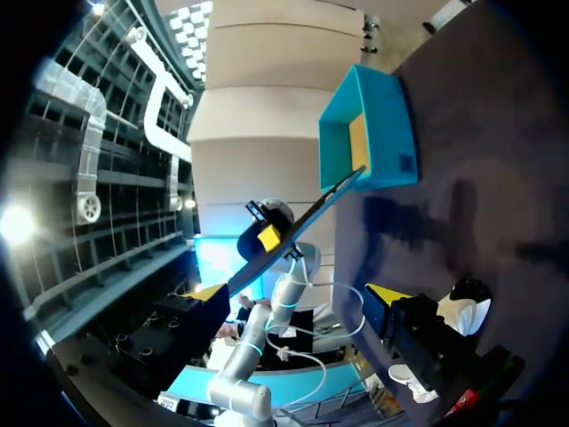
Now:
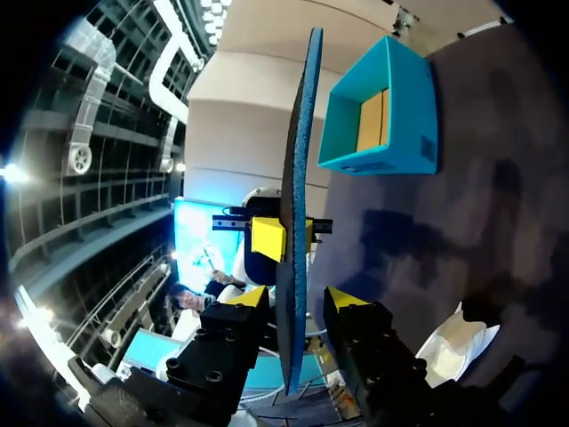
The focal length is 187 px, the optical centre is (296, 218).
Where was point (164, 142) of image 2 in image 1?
[169, 182]
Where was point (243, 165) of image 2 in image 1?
[252, 195]
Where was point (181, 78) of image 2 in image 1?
[174, 117]
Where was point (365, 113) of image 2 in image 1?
[353, 133]
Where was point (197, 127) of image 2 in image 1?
[203, 166]
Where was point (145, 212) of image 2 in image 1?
[162, 251]
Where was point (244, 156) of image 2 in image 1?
[251, 186]
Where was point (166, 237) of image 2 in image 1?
[187, 273]
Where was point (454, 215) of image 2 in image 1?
[437, 214]
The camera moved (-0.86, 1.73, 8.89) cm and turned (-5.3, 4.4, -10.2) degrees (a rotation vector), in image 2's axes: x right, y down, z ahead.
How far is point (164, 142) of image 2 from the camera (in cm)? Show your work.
Match in image 1: (169, 182)
Lens distortion: too large to triangulate
Estimated depth: about 452.8 cm
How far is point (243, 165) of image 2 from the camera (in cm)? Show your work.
Match in image 1: (252, 195)
Lens distortion: small
Without the rotation = (252, 195) rotated by (5.3, -4.4, 10.2) degrees = (242, 168)
Shift in y = 168 - 165 = 3 px, too small to triangulate
Estimated depth: about 170.3 cm
